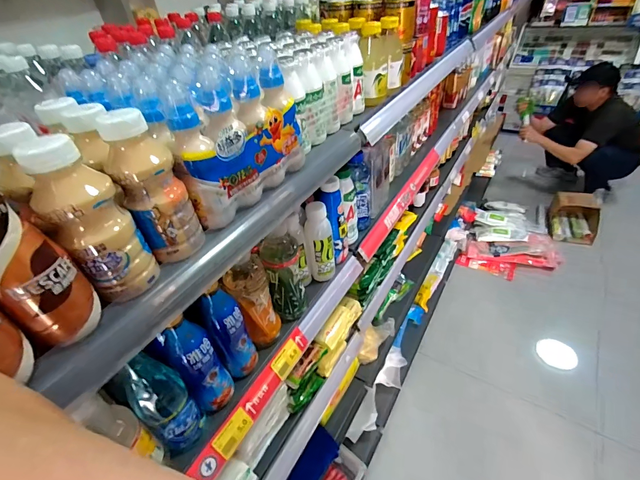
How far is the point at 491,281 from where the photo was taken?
192.0cm

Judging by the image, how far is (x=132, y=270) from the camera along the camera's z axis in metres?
0.326

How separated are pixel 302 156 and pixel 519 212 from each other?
81.96 inches

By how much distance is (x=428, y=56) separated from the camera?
90.0cm

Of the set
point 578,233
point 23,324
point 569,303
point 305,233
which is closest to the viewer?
point 23,324

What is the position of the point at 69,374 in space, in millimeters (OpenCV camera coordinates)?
(-210, 112, 282)

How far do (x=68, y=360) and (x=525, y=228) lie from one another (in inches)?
88.17

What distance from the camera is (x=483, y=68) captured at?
68.31 inches

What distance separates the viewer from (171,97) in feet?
1.096

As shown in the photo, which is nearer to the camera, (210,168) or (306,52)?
(210,168)

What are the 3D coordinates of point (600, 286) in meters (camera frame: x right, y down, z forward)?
(1.469, 0.244, 1.761)

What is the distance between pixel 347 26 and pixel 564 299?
1.877 metres

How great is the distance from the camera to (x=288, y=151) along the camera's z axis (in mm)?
477

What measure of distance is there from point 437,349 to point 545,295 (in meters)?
0.732

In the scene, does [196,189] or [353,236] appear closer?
[196,189]

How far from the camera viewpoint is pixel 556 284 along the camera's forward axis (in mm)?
1844

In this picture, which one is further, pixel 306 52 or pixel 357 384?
pixel 357 384

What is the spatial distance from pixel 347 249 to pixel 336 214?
0.362ft

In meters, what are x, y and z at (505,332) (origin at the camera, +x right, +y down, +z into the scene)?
(0.908, 0.451, 1.648)

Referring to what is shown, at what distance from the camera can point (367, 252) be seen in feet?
2.726

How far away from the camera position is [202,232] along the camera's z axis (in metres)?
0.391

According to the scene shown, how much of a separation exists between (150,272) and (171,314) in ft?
0.158

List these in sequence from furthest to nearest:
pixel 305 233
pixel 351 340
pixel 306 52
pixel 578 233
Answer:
pixel 578 233 > pixel 351 340 > pixel 305 233 > pixel 306 52
